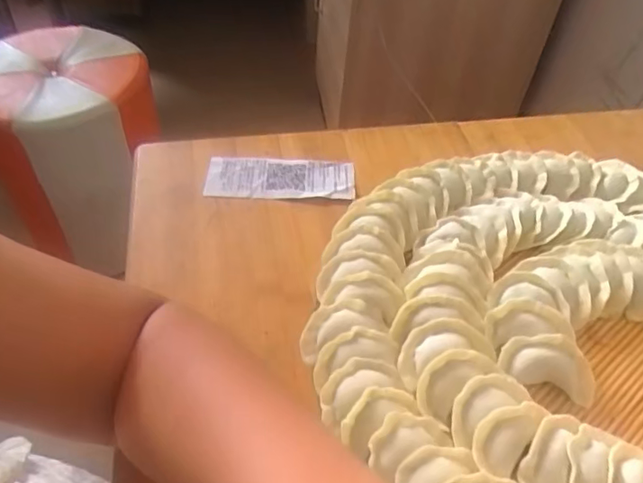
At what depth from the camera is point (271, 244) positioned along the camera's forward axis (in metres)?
0.464

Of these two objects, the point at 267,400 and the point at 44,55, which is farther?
the point at 44,55

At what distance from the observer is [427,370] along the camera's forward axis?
358mm

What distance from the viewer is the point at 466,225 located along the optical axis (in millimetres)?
449

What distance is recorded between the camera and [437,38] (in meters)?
1.080

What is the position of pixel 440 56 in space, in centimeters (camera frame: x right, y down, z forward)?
(24.4, -37.8, 113.0)

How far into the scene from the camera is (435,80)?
1.207 metres

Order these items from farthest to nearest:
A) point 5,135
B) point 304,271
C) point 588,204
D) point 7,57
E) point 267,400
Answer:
point 7,57
point 5,135
point 588,204
point 304,271
point 267,400

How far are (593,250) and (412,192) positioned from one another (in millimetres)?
148

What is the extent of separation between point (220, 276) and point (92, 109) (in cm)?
58.1

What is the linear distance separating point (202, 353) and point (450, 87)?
108.2 centimetres

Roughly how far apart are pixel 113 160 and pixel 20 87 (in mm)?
250

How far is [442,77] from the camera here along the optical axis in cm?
119.0

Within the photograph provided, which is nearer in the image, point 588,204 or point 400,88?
point 588,204

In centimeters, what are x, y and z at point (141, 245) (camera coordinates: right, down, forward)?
(-15.3, 0.3, 47.1)

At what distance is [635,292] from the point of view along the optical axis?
0.416 meters

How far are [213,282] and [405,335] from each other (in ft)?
0.520

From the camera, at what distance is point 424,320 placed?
0.387 m

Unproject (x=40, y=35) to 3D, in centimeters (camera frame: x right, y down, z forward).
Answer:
(-56.2, -41.2, 110.7)

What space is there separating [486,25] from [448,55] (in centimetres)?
9.7

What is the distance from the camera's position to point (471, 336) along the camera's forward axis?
37.5 centimetres

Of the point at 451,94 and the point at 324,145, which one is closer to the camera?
the point at 324,145

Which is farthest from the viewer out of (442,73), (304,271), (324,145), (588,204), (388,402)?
(442,73)
